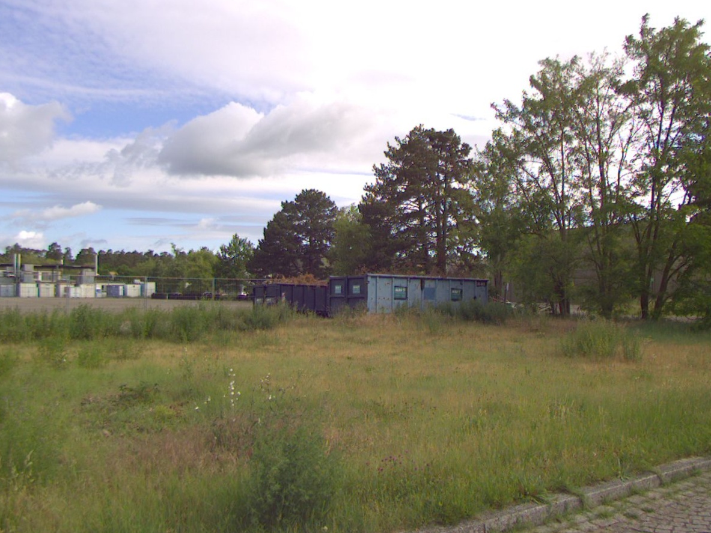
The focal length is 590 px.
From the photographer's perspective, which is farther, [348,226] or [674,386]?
[348,226]

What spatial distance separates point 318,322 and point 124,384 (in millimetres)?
10298

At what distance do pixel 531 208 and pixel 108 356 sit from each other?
15327 millimetres

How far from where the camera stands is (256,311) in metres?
17.2

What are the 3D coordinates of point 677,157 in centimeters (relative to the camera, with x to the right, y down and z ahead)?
(941, -305, 1776)

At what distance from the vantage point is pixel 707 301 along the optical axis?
18432 millimetres

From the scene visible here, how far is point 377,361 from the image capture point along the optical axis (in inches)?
438

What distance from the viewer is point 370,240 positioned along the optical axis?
198 feet

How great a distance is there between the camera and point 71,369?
8.71 metres

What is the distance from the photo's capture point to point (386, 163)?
6315cm

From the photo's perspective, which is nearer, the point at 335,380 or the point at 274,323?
the point at 335,380

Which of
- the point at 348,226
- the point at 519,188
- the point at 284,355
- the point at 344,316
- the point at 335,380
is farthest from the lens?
the point at 348,226

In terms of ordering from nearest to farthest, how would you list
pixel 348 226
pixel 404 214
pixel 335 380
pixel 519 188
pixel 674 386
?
pixel 674 386 < pixel 335 380 < pixel 519 188 < pixel 404 214 < pixel 348 226

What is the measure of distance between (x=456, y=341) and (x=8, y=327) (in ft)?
35.1

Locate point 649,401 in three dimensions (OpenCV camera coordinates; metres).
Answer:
(3.19, 1.42, 6.51)

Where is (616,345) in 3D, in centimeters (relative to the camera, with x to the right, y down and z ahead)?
(554, 162, 1271)

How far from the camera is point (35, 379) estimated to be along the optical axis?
8395mm

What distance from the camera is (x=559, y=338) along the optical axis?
13526 millimetres

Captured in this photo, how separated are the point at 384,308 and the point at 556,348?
24.1 ft

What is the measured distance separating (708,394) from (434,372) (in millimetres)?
3776

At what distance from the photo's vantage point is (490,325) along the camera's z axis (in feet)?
61.4

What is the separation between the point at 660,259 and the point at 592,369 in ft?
41.0

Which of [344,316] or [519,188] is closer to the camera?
[344,316]
